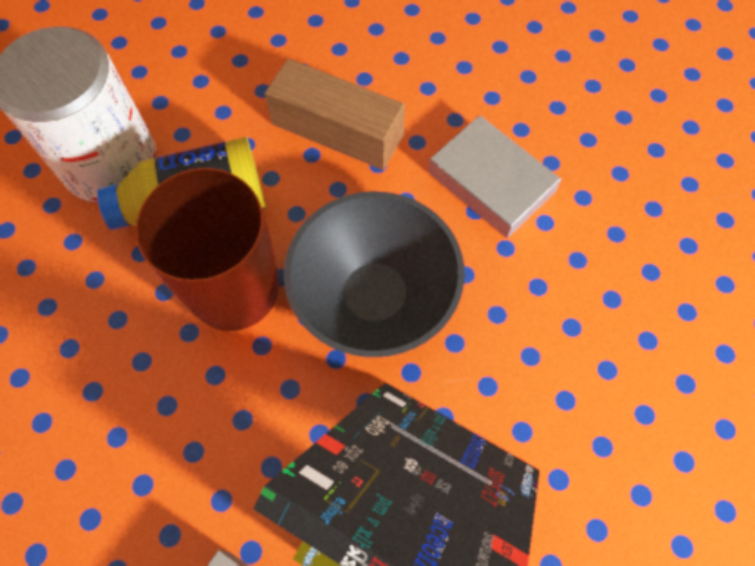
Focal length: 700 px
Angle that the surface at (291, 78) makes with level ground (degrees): 0°
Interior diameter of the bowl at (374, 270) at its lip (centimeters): 11 cm
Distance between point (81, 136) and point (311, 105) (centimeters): 16 cm
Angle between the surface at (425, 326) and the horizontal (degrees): 52°
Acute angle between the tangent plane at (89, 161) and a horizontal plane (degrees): 90°
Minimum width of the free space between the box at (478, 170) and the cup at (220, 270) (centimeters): 14 cm
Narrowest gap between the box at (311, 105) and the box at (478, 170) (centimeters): 3 cm
